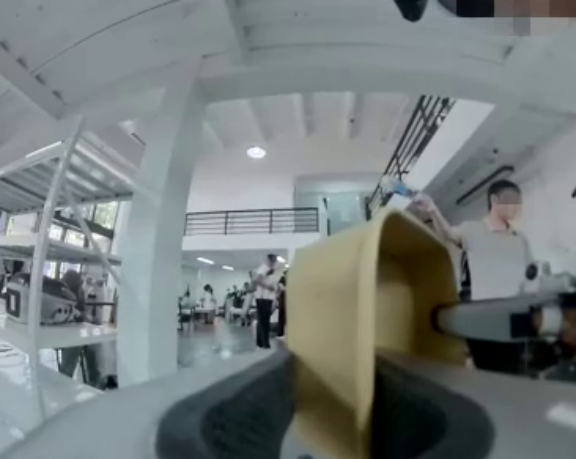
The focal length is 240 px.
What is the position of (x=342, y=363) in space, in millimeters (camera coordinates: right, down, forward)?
(19, 50, 79)

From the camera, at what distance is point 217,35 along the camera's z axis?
4.436ft

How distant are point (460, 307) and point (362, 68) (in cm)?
161.8

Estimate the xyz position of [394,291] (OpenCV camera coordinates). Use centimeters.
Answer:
(7.2, 4.3, 15.0)

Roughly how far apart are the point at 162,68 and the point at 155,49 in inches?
6.89

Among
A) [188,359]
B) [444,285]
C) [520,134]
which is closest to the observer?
[444,285]

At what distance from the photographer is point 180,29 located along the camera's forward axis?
1.27m

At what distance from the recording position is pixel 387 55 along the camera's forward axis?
1.29 meters

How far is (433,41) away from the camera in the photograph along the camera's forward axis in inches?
47.44

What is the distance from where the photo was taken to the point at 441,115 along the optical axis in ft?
8.37

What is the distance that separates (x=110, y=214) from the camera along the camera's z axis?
5.43m

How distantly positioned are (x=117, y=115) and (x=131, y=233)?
1266mm

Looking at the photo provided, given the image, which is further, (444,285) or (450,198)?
(450,198)

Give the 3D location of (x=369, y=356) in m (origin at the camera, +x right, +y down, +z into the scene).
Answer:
(0.026, 0.043, 0.071)

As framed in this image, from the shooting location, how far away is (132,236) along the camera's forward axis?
116.1cm

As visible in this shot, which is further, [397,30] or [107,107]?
[107,107]

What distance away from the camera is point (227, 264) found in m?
6.09

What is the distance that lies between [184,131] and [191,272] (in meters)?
5.47

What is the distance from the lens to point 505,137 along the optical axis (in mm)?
1943

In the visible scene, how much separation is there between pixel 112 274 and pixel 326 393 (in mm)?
1398

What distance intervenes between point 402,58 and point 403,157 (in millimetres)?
2882

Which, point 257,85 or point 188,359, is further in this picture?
point 188,359

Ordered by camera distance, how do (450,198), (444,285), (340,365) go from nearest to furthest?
(340,365)
(444,285)
(450,198)
